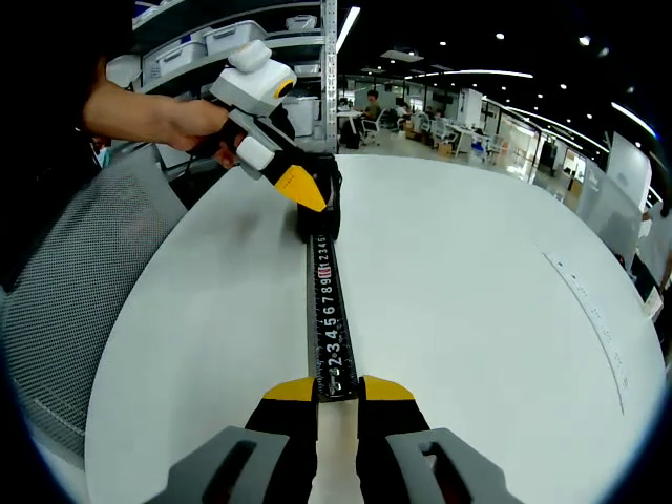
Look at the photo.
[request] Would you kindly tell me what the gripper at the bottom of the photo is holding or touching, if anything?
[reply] It is gripping the end of a black measuring tape with white numbers.
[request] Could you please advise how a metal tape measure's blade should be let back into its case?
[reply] Slowly, keeping fingers clear.
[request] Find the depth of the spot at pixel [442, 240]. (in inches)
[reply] About 9.4 in from the camera.
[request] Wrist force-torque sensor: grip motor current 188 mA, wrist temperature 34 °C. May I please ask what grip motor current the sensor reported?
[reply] The reported grip motor current was 188 mA.
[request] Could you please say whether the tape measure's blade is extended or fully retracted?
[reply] The blade is extended across the table.
